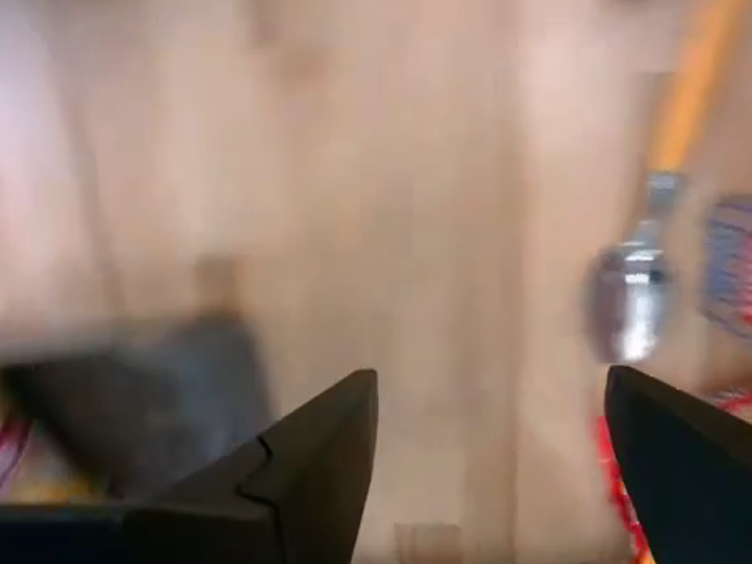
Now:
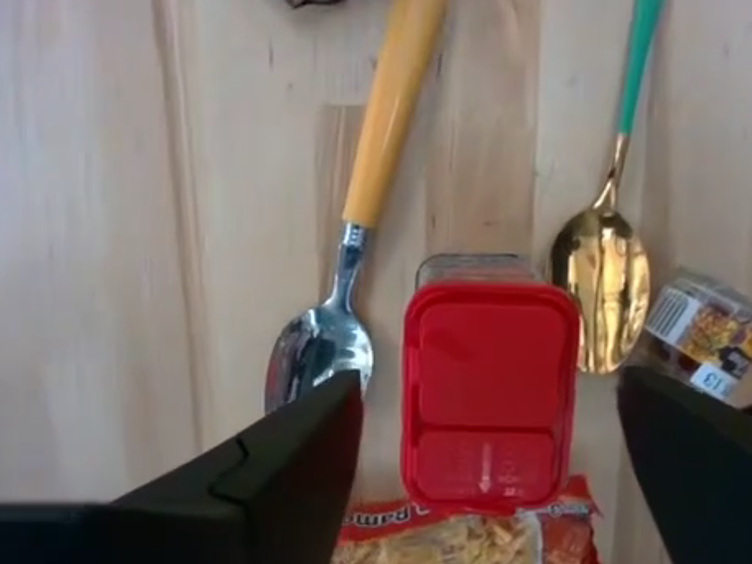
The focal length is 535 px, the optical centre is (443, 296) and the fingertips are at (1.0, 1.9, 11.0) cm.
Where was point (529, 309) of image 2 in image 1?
out of view
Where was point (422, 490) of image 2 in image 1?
out of view
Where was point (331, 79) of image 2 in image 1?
[641, 51]
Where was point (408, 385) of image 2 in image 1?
out of view
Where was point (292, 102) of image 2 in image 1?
[607, 72]
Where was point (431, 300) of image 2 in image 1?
out of view
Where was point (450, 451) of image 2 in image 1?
out of view
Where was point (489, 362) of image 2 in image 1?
out of view
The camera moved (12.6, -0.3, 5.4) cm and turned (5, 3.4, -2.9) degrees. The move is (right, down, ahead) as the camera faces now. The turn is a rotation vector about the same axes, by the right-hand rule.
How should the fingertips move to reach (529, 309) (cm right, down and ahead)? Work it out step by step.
Match in image 1: out of view, so can't triangulate
Estimated depth ≈ 13.9 cm
Right of the camera = (x − centre x) × depth / focal length = (529 − 443) × 13.9 / 535 = 2.2 cm
Down from the camera = (y − centre y) × depth / focal length = (309 − 296) × 13.9 / 535 = 0.3 cm
From the fingertips = (right, down, depth) − fingertips = (2.2, 0.3, 13.9) − (1.0, 1.9, 11.0) = (1.2, -1.6, 2.9) cm
If I closed now, would that point be between the fingertips? no
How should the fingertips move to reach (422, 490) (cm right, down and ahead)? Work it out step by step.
Match in image 1: out of view, so can't triangulate
Estimated depth ≈ 14.8 cm
Right of the camera = (x − centre x) × depth / focal length = (422 − 443) × 14.8 / 535 = -0.6 cm
Down from the camera = (y − centre y) × depth / focal length = (490 − 296) × 14.8 / 535 = 5.4 cm
From the fingertips = (right, down, depth) − fingertips = (-0.6, 5.4, 14.8) − (1.0, 1.9, 11.0) = (-1.6, 3.5, 3.8) cm
If I closed now, would that point be between the fingertips? no
